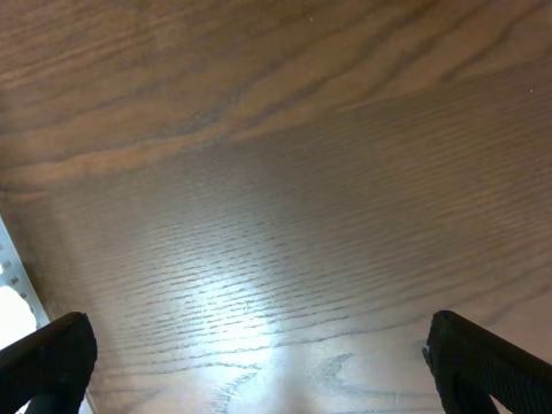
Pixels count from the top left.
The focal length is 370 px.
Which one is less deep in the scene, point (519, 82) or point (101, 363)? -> Point (519, 82), I think.
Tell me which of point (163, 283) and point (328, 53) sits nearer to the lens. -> The nearer one is point (328, 53).
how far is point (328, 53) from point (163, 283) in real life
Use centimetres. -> About 20.2 centimeters.
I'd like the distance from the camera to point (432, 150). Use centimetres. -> Roughly 25.3 centimeters from the viewpoint.
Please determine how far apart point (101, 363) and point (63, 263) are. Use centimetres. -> Around 9.1 centimeters, point to point.
